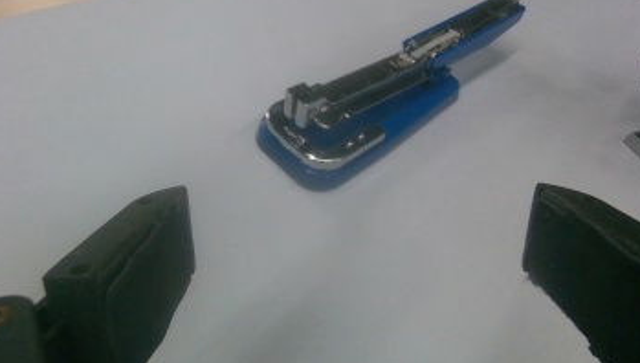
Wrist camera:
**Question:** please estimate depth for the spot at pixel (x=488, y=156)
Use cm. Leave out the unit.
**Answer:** 23.1

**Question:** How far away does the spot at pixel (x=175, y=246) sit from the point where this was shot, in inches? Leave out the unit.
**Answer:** 3.3

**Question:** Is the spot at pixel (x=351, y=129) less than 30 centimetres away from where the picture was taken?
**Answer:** yes

